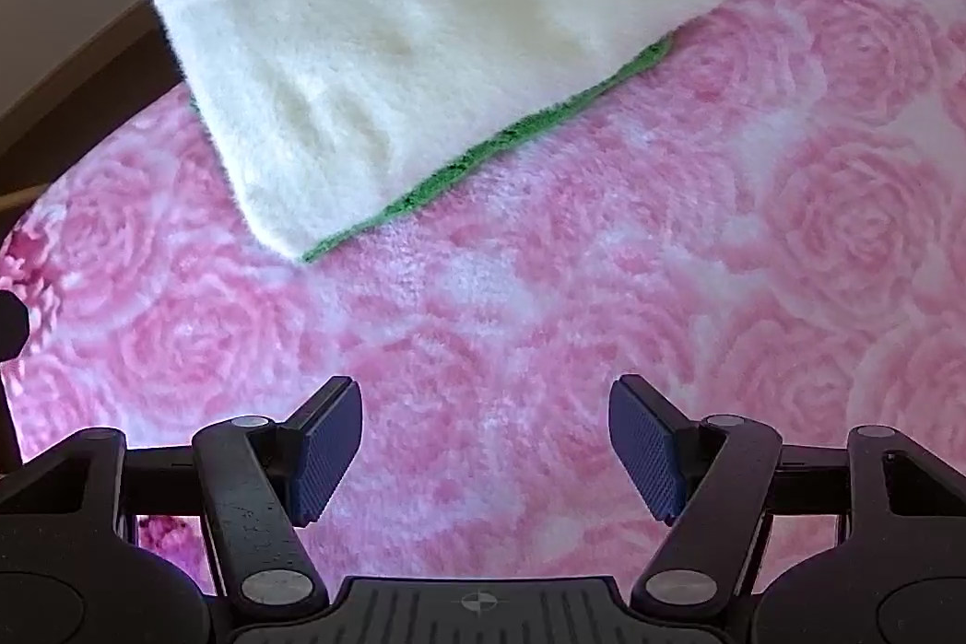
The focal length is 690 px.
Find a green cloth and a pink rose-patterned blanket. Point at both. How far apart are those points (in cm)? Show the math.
Green cloth: pixel (544, 121), depth: about 41.4 cm
Pink rose-patterned blanket: pixel (861, 204), depth: about 38.5 cm
Gap across the image: about 20.8 cm
Depth gap = 41.4 - 38.5 = 2.9 cm
Straight-line distance = sqrt(gap across the image^2 + depth gap^2) = sqrt(20.8^2 + 2.9^2) = 21.0 cm
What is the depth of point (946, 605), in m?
0.047
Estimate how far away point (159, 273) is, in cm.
44.1
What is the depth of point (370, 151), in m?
0.362
